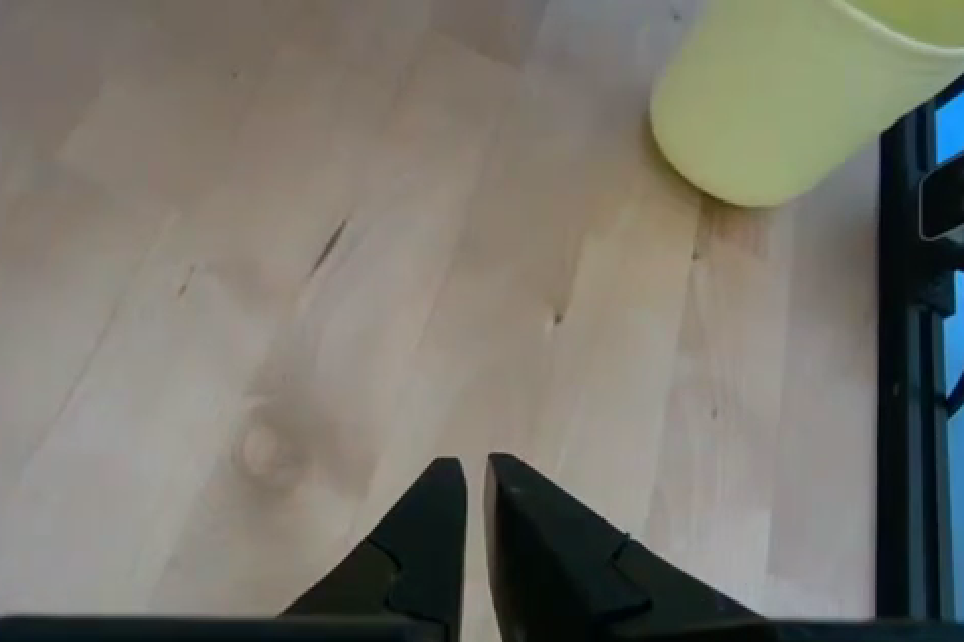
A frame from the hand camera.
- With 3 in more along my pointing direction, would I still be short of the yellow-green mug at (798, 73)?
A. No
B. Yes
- B.
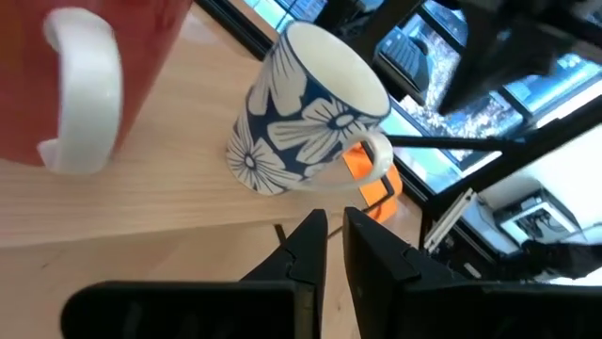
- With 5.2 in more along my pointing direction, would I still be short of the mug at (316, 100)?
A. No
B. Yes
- A.
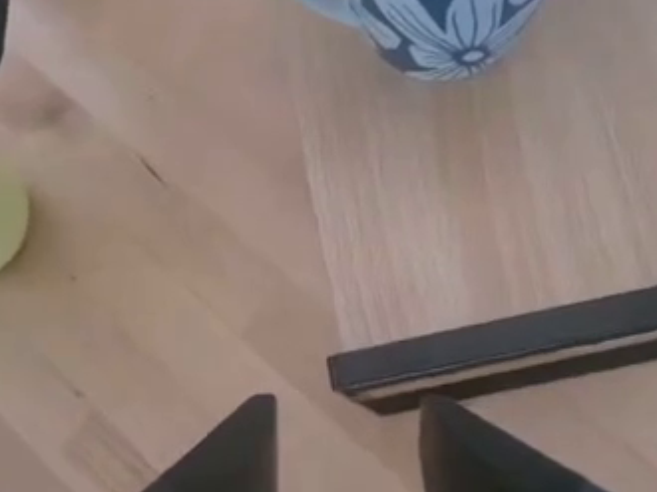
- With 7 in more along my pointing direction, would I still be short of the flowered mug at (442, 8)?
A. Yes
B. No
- B.
